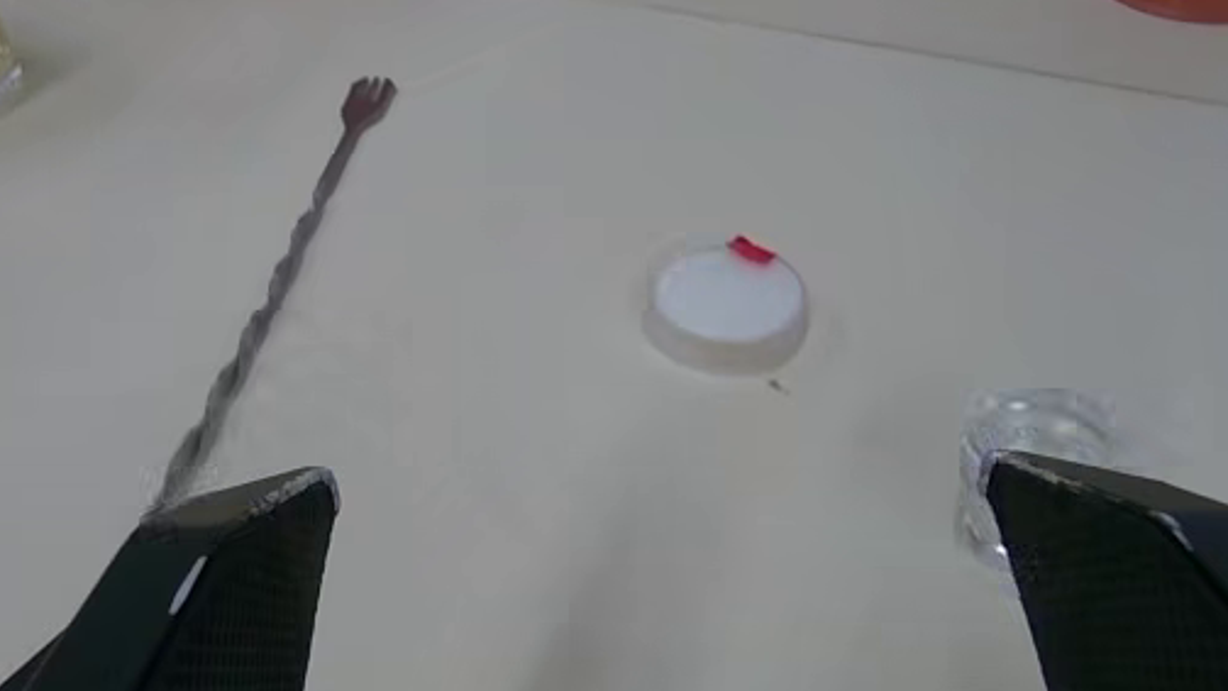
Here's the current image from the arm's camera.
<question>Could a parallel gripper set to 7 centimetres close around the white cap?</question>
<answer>yep</answer>
